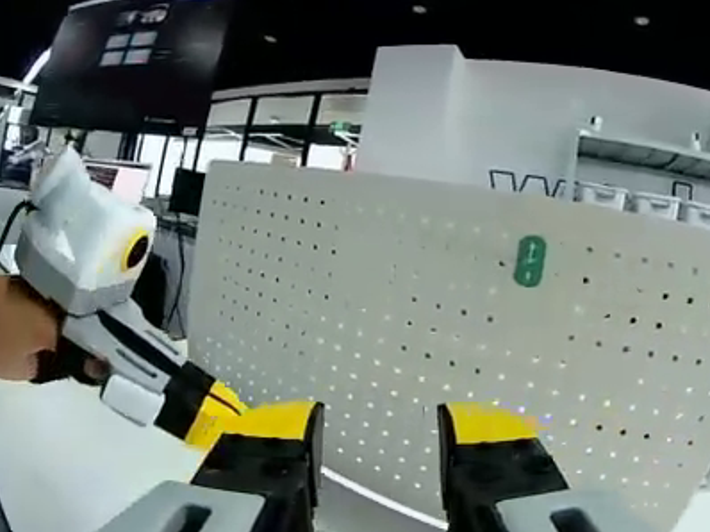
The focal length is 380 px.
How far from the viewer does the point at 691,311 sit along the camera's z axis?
0.225 metres

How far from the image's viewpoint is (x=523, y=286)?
30.8 cm

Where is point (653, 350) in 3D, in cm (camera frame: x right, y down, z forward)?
(25.3, 8.1, 24.5)

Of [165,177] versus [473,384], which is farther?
[165,177]

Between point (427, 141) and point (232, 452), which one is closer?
point (232, 452)

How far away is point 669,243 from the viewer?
23.6cm

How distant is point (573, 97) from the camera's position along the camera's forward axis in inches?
89.95

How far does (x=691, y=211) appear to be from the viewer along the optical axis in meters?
1.512

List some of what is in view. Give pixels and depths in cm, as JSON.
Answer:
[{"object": "dark monitor", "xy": [140, 56], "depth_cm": 62.5}]

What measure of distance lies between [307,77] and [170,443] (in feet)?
14.326

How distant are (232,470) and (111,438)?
0.452 meters

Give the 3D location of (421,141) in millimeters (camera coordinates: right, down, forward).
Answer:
(507, -935, 2731)

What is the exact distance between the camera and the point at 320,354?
16.85 inches

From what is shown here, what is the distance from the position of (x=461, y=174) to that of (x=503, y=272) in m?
2.627

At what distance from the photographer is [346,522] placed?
349 millimetres

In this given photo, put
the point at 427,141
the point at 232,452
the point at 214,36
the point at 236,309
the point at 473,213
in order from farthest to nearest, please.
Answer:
the point at 427,141 → the point at 214,36 → the point at 236,309 → the point at 473,213 → the point at 232,452

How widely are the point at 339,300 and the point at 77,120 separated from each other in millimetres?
779

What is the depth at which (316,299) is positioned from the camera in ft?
1.407
